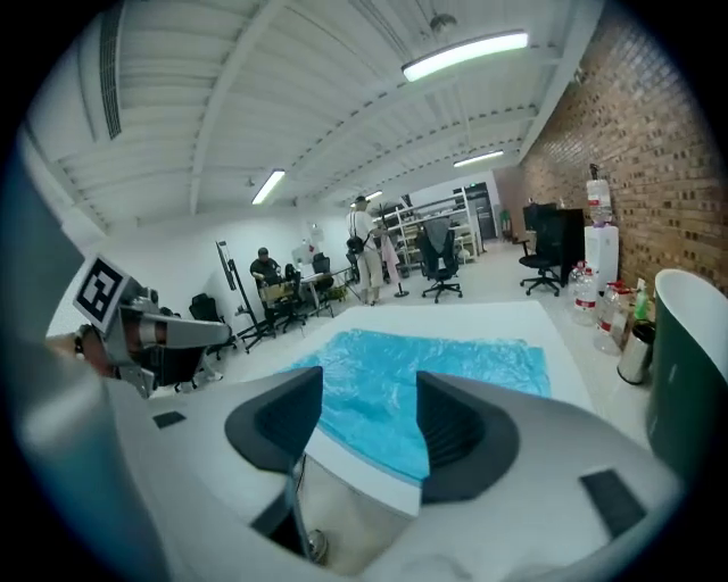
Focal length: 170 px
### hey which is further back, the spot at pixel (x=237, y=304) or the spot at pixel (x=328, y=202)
the spot at pixel (x=328, y=202)

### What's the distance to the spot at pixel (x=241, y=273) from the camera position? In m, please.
3.19 m

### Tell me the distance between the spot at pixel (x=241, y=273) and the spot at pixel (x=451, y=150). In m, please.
5.42 m

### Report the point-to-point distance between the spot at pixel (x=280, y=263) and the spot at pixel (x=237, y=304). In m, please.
1.37 m

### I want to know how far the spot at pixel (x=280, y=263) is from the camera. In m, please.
3.87 m

